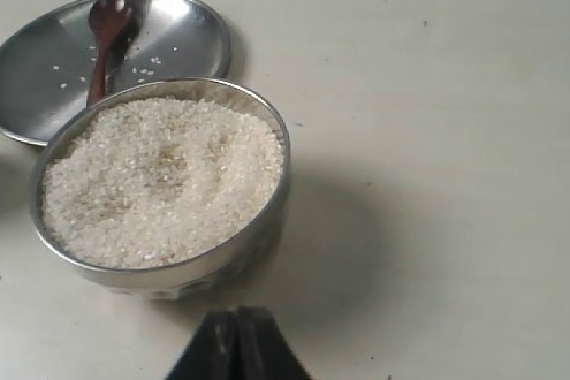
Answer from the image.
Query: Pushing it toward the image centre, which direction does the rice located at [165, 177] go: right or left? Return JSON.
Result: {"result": "right"}
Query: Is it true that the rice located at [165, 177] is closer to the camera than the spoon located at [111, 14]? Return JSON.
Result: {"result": "yes"}
